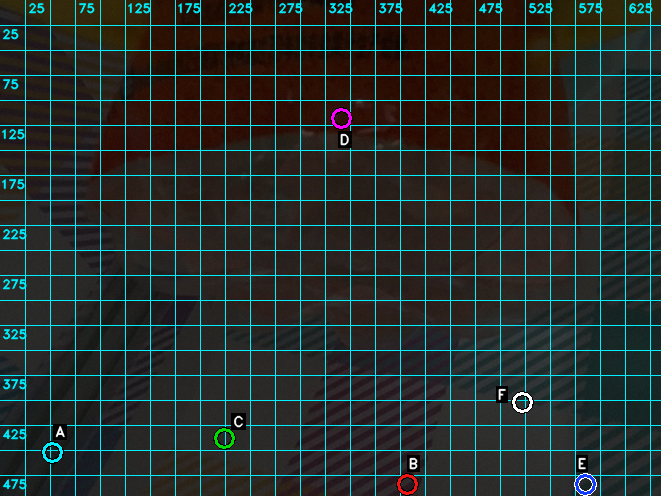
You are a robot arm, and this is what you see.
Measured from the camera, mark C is 0.423 meters away.
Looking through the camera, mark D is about 0.054 meters away.
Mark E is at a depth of 0.352 meters.
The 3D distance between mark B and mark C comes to 0.130 meters.
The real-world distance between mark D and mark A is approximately 0.441 meters.
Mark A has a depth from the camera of 0.423 meters.
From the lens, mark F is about 0.392 meters away.
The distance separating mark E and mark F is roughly 0.061 meters.
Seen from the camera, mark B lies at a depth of 0.375 meters.
